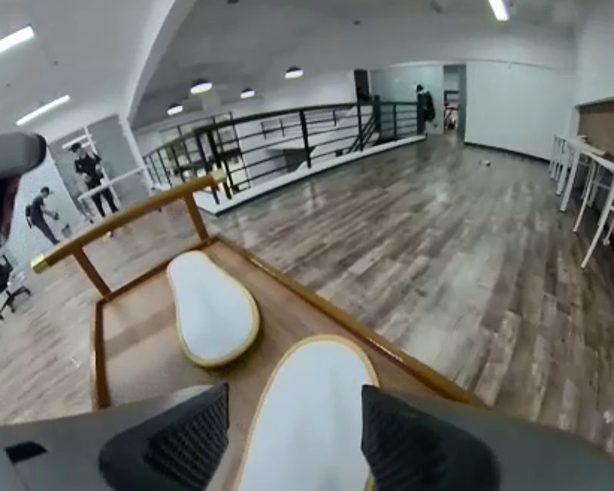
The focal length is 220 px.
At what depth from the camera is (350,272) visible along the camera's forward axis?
4.488ft

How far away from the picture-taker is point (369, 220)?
1.931 m

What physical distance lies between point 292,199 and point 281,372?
2.558 metres

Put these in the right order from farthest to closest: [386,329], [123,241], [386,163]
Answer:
[386,163] > [123,241] > [386,329]

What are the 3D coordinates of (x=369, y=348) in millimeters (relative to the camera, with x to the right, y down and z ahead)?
(64, 100, 206)

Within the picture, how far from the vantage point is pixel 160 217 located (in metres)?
3.047

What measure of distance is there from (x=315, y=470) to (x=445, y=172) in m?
3.728

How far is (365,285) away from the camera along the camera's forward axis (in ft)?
4.086

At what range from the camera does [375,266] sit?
1.382 meters

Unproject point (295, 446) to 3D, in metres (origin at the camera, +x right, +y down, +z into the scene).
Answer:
(-0.007, 0.148, 0.128)

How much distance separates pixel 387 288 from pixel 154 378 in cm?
118.5

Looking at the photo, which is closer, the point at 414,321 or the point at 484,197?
the point at 414,321

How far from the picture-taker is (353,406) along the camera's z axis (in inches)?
5.79

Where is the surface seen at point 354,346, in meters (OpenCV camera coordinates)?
(0.045, 0.093, 0.194)

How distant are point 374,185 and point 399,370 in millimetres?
2762

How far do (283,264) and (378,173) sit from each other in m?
2.296

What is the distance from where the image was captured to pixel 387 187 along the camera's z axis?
260.5cm

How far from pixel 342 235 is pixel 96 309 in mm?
1624

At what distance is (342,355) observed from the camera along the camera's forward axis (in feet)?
0.611

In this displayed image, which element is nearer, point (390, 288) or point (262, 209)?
point (390, 288)

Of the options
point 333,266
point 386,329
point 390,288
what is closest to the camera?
point 386,329

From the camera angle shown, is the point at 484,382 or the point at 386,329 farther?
the point at 386,329

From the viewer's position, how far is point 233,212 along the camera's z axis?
101.61 inches
